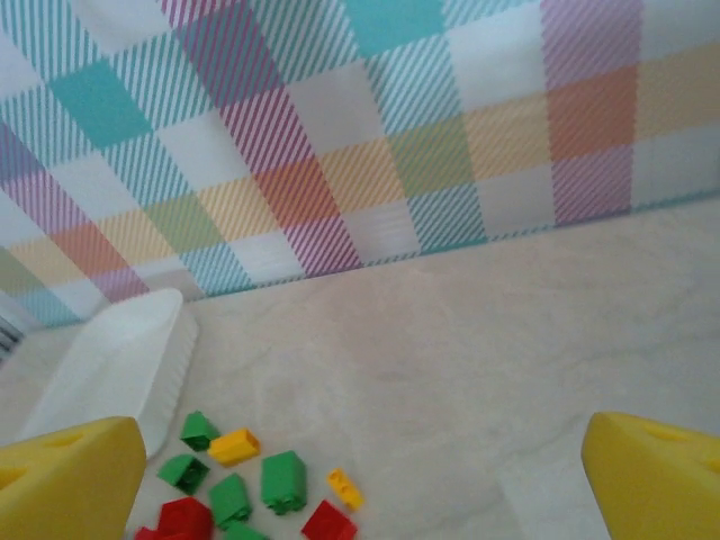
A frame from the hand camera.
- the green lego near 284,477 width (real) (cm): 4
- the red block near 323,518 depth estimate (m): 0.36
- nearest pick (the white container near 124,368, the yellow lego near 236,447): yellow lego
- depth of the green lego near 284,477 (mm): 386
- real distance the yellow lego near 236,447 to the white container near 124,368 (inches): 11
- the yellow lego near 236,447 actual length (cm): 5
